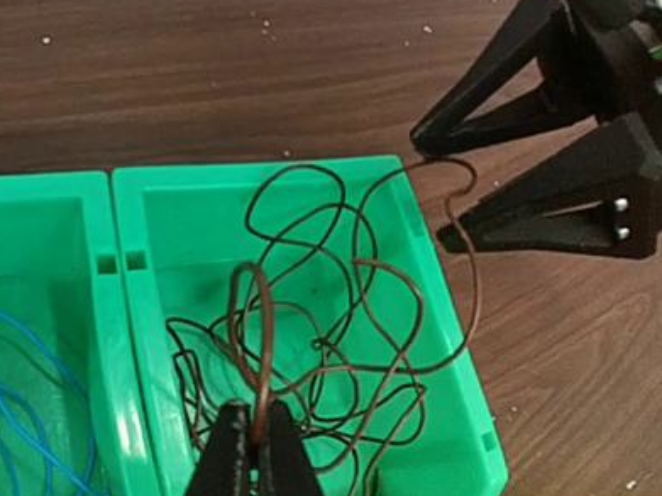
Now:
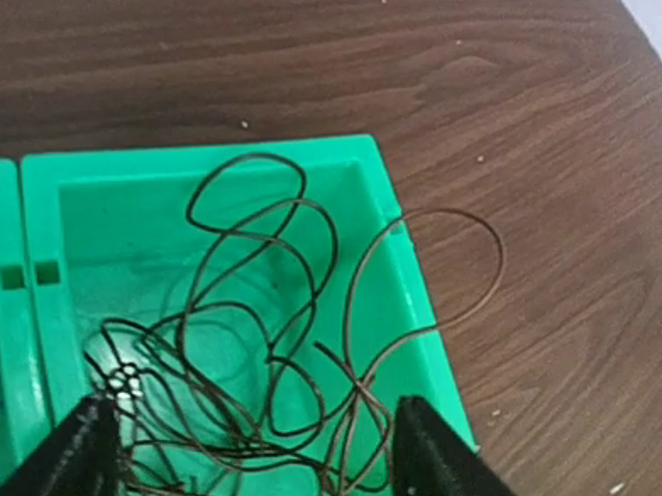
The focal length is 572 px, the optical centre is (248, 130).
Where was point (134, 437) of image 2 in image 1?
[194, 419]
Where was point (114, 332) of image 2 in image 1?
[178, 330]
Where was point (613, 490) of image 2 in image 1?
[628, 485]
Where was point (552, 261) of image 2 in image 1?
[564, 274]
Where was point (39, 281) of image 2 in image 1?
[130, 268]
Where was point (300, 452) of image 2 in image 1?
[338, 430]
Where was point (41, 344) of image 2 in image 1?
[132, 317]
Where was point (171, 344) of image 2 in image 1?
[227, 341]
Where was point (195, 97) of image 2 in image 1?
[243, 129]
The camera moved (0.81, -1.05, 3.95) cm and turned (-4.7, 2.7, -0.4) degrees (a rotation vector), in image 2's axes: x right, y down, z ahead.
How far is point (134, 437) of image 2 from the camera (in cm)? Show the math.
Same point in image 1: (194, 419)
Lens distortion: too large to triangulate
Depth ~ 19.0 cm
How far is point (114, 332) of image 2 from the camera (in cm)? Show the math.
Same point in image 1: (178, 330)
Lens distortion: too large to triangulate
Depth ~ 21.0 cm
